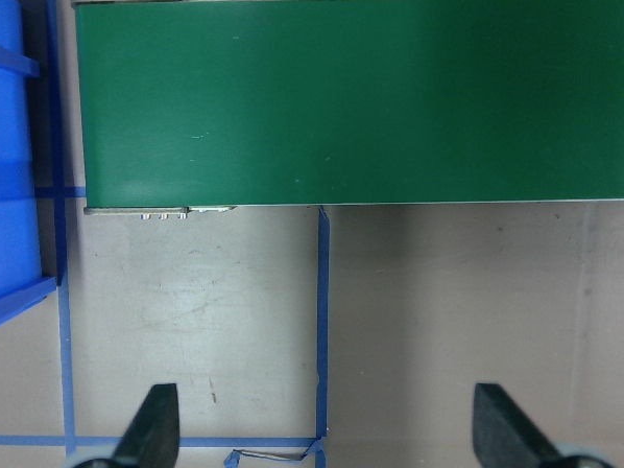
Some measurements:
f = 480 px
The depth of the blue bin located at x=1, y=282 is 37.8 cm.
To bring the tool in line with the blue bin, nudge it left.
